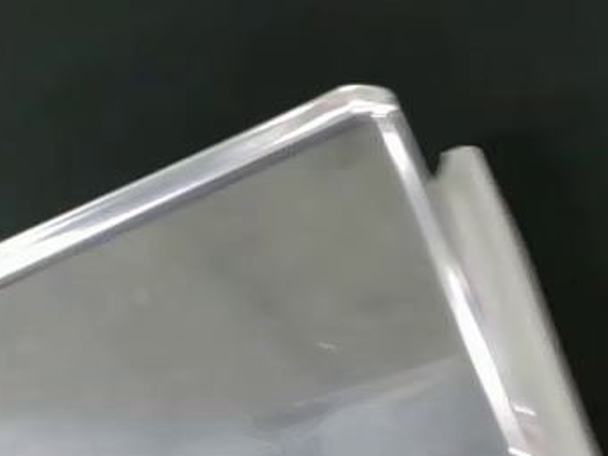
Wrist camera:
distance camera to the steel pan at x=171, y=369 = 32.1 cm.
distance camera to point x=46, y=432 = 32.4 cm.
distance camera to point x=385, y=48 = 48.1 cm.
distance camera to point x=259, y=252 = 33.7 cm.
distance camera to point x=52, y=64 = 58.6 cm.
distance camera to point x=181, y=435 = 30.3 cm.
